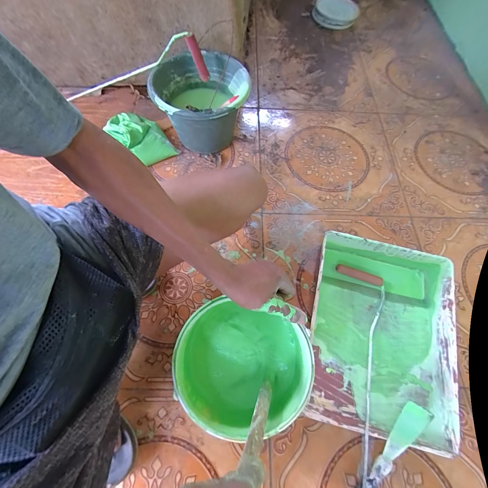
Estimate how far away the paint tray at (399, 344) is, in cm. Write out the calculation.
Opposite edges: (384, 242), (384, 439)
Real size ≈ 40.0 cm
Size in the image = 439 - 242 = 197 px
Focal length ≈ 250 px
Distance = focal length × real size / size in the image = 250 × 40.0 / 197 = 50.8 cm
